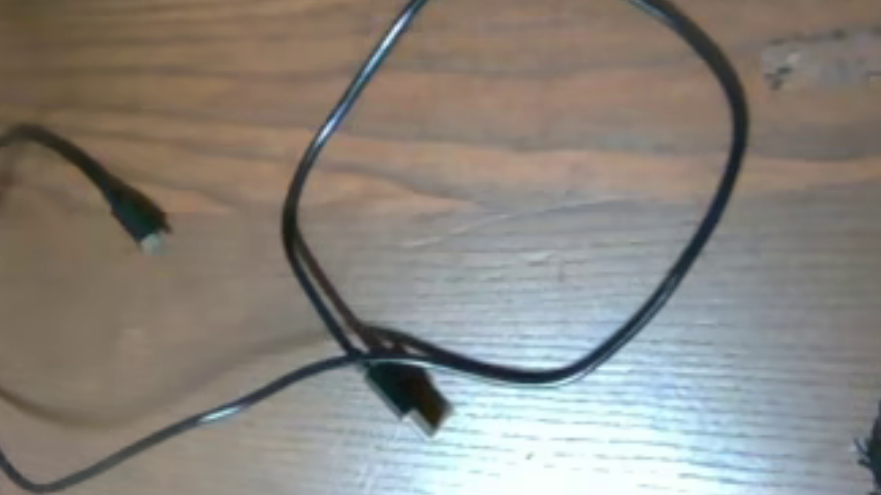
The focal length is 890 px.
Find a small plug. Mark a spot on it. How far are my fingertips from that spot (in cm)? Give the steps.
Where the fingertips would meet: pixel (403, 478), depth: about 9.5 cm
Small plug: pixel (403, 384), depth: about 33.6 cm
Ahead = object depth - fingertip depth = 33.6 - 9.5 = 24.1 cm
Right of the fingertips: about 0.0 cm
Down from the fingertips: about 5.3 cm
Straight-line distance = sqrt(ahead^2 + right^2 + down^2) = sqrt(24.1^2 + 0.0^2 + 5.3^2) = 24.7 cm
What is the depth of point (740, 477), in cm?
28.9
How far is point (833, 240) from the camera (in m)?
0.273
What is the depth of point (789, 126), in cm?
27.6
